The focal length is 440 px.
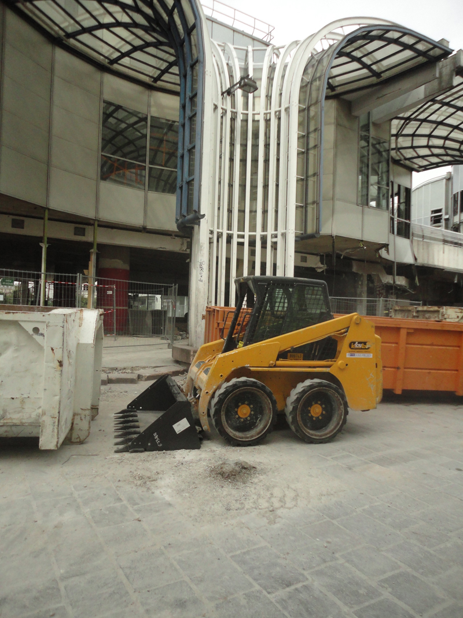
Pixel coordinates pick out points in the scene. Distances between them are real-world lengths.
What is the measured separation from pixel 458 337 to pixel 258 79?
1073cm

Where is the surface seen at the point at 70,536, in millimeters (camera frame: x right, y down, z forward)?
(-1172, 1654, 3172)

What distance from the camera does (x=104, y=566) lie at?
284 cm

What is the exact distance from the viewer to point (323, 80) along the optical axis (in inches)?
567

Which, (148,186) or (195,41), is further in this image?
(148,186)

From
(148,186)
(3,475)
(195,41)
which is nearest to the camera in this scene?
(3,475)

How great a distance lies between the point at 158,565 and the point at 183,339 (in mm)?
14233

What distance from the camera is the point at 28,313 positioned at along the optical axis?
4.35m

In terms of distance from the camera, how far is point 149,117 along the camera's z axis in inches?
704

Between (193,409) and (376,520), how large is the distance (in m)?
2.99

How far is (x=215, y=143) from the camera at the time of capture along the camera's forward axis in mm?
13109

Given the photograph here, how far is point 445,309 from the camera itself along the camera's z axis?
1033cm

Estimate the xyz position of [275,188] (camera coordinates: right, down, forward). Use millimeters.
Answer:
(1426, -3878, 14055)

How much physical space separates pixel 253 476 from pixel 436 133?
21754 mm

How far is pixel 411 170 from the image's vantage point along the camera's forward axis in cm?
2453

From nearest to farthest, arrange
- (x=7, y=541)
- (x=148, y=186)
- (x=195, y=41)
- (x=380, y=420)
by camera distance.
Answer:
1. (x=7, y=541)
2. (x=380, y=420)
3. (x=195, y=41)
4. (x=148, y=186)

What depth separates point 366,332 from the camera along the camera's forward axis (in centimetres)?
589

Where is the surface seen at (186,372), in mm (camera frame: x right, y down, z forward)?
(-1094, 1519, 10508)

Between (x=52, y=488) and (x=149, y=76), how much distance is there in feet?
57.0

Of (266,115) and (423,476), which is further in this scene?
(266,115)

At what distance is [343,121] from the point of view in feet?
60.8

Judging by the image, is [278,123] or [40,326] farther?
[278,123]

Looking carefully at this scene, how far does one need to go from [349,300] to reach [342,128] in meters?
7.46
